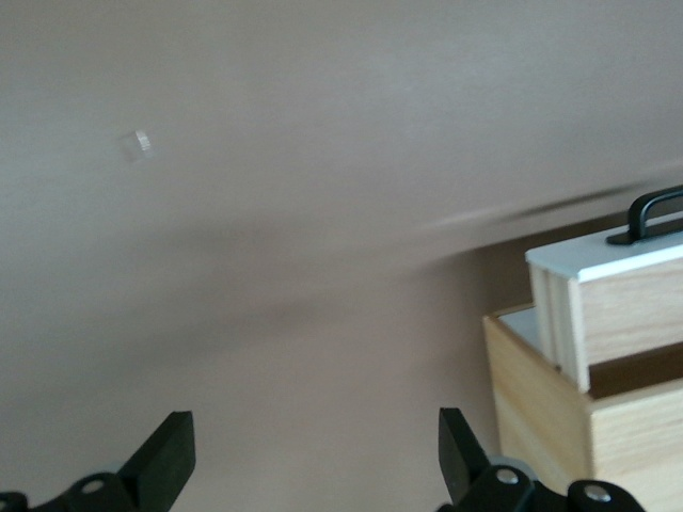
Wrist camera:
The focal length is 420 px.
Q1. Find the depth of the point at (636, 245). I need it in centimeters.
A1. Roughly 34.0 centimeters from the viewpoint.

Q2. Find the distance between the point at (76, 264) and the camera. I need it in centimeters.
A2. 45.1 centimeters from the camera.

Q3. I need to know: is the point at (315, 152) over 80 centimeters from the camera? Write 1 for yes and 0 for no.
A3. 0

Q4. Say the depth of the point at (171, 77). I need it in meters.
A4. 0.413 meters, roughly.

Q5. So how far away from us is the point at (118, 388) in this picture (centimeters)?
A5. That's 49.3 centimeters.

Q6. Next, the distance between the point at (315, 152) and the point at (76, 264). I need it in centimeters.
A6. 29.0 centimeters

